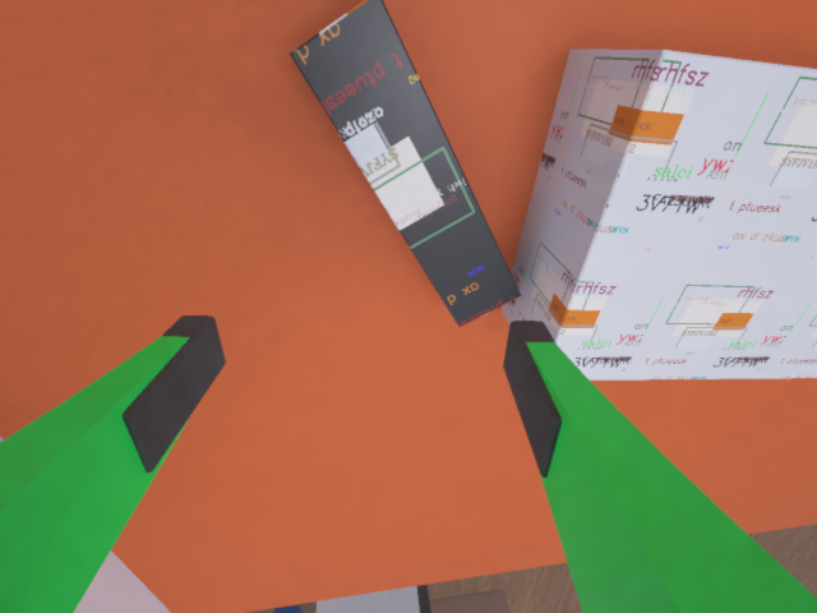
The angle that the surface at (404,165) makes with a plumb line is 90°.
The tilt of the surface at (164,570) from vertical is 90°.
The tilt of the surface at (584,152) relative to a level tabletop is 90°.
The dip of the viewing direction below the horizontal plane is 56°.
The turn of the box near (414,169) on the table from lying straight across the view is 61°.
